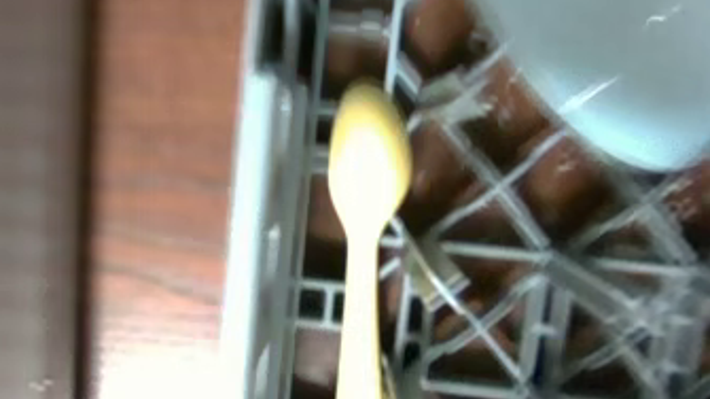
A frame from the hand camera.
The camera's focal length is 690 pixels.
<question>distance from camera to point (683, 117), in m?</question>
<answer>About 0.185 m</answer>
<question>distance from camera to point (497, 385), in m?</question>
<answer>About 0.277 m</answer>
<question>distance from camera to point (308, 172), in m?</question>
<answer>About 0.262 m</answer>
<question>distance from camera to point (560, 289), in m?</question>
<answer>About 0.272 m</answer>
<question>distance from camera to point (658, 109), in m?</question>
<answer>About 0.183 m</answer>
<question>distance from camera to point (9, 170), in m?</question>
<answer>About 0.278 m</answer>
